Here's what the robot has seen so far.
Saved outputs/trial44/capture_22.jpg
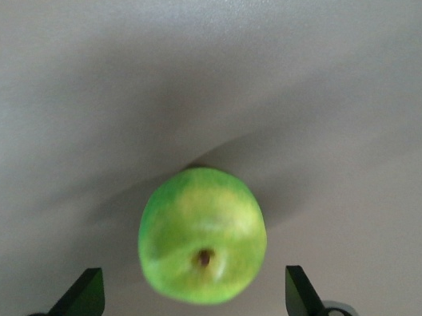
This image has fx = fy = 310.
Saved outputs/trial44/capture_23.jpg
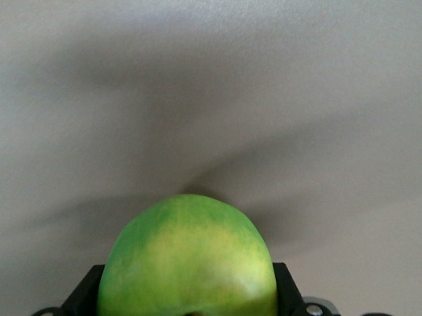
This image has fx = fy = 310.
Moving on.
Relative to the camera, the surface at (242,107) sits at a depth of 16.5 cm.
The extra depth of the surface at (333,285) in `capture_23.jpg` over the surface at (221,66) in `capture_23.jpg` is 5.9 cm.
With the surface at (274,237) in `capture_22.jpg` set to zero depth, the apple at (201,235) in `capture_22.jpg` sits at -7.8 cm.
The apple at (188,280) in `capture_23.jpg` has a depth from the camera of 11.1 cm.
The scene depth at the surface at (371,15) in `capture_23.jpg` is 15.0 cm.
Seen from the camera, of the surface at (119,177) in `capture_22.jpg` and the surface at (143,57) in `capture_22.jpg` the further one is the surface at (119,177) in `capture_22.jpg`.
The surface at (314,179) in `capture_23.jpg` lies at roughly 18.3 cm from the camera.
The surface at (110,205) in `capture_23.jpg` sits 18.5 cm from the camera.
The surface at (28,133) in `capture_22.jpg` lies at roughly 20.3 cm from the camera.
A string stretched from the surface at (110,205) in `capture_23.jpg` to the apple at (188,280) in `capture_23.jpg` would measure 9.1 cm.
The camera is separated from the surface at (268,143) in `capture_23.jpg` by 17.3 cm.
